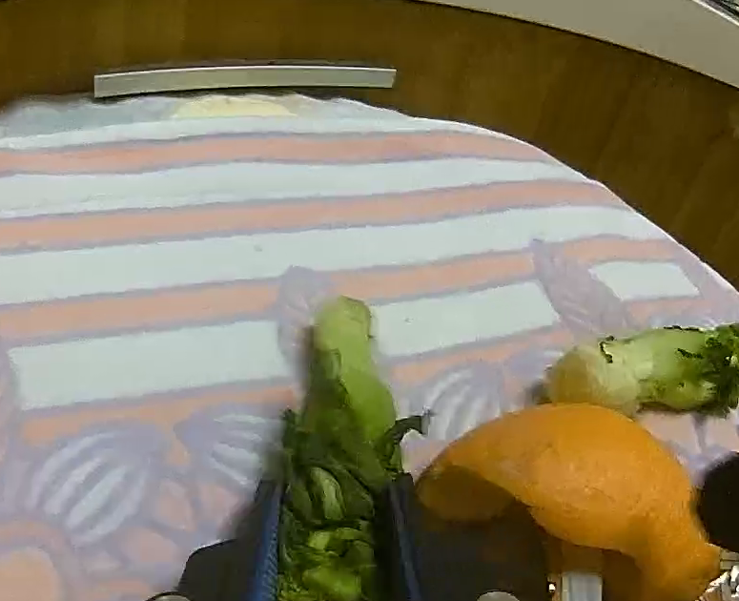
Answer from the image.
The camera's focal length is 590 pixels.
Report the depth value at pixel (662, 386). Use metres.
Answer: The photo places pixel (662, 386) at a depth of 0.166 metres.
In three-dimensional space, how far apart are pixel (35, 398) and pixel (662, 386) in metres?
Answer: The distance from pixel (35, 398) to pixel (662, 386) is 0.177 metres.
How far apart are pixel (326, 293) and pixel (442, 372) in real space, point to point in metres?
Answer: Pixel (326, 293) and pixel (442, 372) are 0.042 metres apart.
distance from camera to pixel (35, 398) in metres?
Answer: From where the picture was taken, pixel (35, 398) is about 0.124 metres away.
